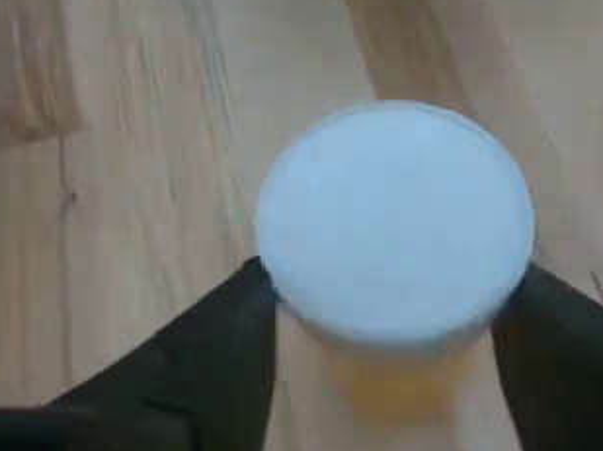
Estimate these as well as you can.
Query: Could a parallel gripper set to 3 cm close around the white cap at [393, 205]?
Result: no
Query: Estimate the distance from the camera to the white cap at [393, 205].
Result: 9.9 cm
